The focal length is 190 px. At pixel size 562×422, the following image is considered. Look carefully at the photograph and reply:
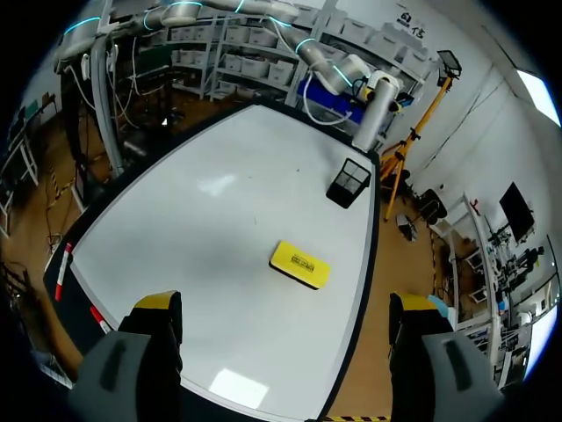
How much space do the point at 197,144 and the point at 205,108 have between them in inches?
85.02

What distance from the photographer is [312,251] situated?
37.7cm

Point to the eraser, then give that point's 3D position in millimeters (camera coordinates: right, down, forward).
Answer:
[299,265], at (24, 89, 322)

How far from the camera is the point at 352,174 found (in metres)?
0.457

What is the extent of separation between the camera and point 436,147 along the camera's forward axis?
1758 mm

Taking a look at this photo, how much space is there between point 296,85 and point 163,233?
2.028 meters

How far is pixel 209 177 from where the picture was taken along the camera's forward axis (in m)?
0.412

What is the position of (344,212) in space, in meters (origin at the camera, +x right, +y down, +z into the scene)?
(0.156, -0.008, 0.474)

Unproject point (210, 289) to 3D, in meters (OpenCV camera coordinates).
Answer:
(-0.127, 0.125, 0.276)

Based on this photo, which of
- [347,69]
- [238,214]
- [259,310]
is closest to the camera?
[259,310]

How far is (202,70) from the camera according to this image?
1.891 meters

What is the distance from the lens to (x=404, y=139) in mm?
1952

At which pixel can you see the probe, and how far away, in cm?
(368, 123), 34.7 cm

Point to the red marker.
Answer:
(61,272)

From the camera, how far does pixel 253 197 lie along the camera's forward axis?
415 millimetres

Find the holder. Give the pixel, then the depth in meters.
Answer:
(349, 184), 0.433 meters

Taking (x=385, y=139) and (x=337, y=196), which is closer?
(x=337, y=196)

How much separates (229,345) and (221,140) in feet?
1.711

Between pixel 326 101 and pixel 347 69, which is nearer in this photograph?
pixel 347 69

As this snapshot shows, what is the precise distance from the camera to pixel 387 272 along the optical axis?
1.381 metres

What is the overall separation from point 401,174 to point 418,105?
98.1 cm
